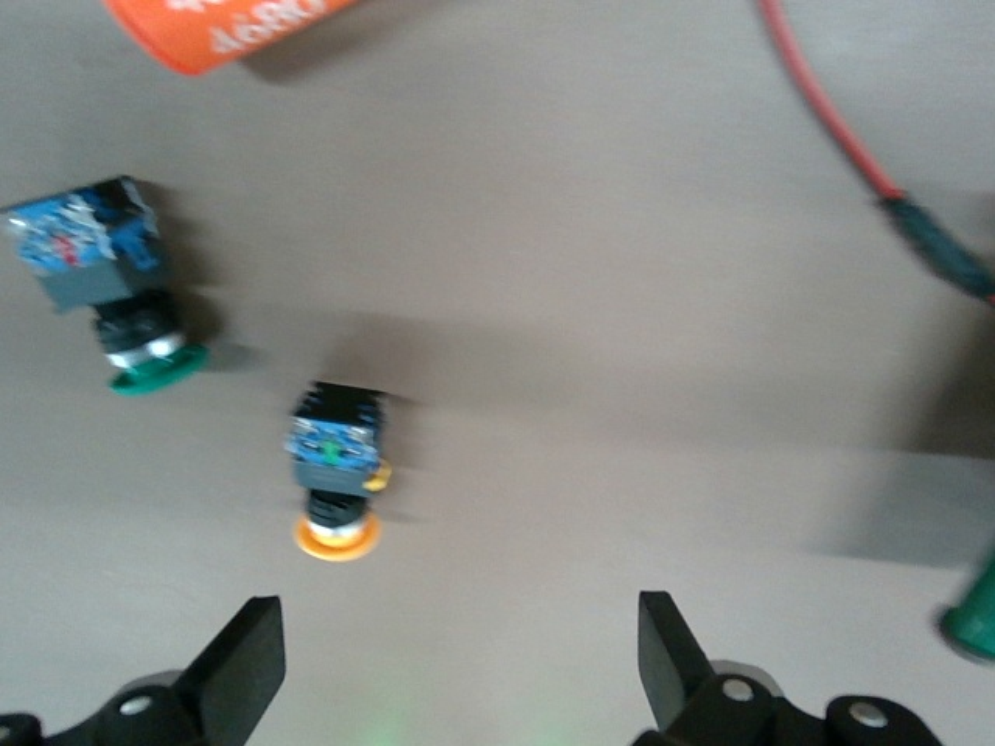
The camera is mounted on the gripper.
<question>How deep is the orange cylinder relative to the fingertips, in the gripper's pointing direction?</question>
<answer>roughly 17 millimetres</answer>
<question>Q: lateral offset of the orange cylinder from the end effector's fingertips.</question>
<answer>77 millimetres to the left</answer>
